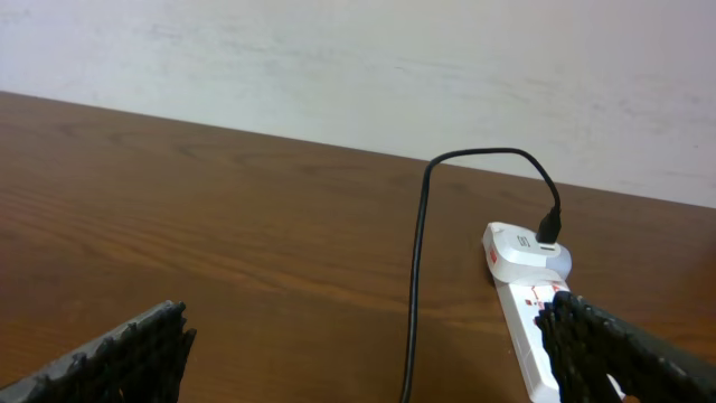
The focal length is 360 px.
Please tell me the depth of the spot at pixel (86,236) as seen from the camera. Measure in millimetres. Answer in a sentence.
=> In camera coordinates, the spot at pixel (86,236) has a depth of 370 mm.
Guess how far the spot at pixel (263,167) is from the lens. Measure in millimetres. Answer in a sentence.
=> Judging by eye, the spot at pixel (263,167) is 539 mm from the camera.
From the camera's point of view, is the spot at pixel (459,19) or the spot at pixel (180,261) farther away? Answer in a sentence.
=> Between the spot at pixel (180,261) and the spot at pixel (459,19), the one lying at greater depth is the spot at pixel (459,19).
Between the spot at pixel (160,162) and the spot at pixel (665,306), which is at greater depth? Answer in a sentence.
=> Checking the spot at pixel (160,162) against the spot at pixel (665,306), the farther from the camera turns out to be the spot at pixel (160,162).
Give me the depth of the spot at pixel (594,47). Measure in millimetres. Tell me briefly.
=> The spot at pixel (594,47) sits 514 mm from the camera.
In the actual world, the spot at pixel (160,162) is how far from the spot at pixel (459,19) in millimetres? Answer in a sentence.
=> From the spot at pixel (160,162) to the spot at pixel (459,19) it is 474 mm.
